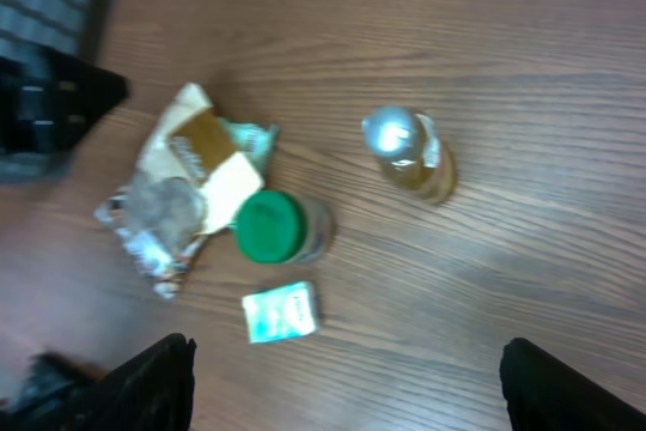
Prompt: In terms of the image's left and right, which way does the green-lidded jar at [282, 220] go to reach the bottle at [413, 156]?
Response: right

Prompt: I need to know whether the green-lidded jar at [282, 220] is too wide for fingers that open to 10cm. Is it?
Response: no

